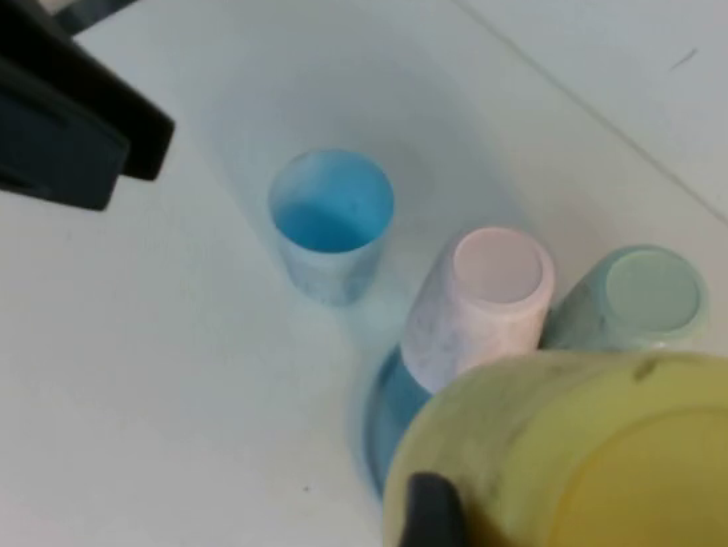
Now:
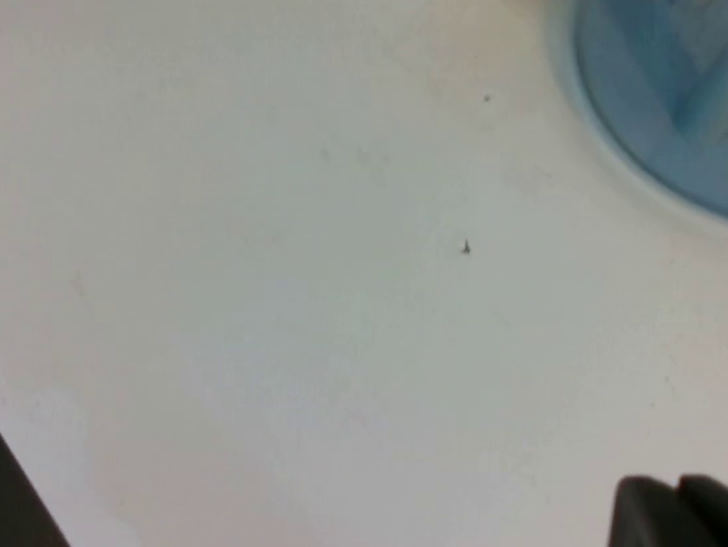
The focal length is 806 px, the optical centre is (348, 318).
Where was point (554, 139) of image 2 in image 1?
[360, 523]
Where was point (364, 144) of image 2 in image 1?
[215, 535]
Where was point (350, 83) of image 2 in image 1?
[205, 483]
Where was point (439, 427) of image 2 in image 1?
out of view
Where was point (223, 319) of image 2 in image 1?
out of view
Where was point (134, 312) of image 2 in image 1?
out of view
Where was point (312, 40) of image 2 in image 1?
[176, 449]
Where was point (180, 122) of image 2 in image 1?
[70, 524]
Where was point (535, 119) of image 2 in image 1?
[346, 507]
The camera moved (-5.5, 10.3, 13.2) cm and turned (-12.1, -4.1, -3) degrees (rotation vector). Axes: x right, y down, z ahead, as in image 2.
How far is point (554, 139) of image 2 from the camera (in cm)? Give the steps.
Same point in image 1: (360, 523)
Lens distortion: small
Corrected for the turn = (360, 523) rotated by (12.1, 4.1, 3) degrees = (411, 351)
Disparity in y = 351 − 139 = 212 px
Pixels from centre = 351 − 318 = 33 px
Depth = (focal length × move down − pixels from centre × move ahead) ÷ disparity = (806 × 10.3 − 33 × 13.2) ÷ 212 = (8301.8 − 435.6) ÷ 212 = 7866.2 ÷ 212 = 37.1 cm
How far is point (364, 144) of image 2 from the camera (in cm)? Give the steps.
Same point in image 1: (215, 535)
Lens distortion: small
Corrected for the turn = (215, 535) rotated by (12.1, 4.1, 3) degrees = (271, 353)
Disparity in y = 353 − 144 = 209 px
Pixels from centre = 353 − 318 = 35 px
Depth = (focal length × move down − pixels from centre × move ahead) ÷ disparity = (806 × 10.3 − 35 × 13.2) ÷ 209 = (8301.8 − 462) ÷ 209 = 7839.8 ÷ 209 = 37.5 cm
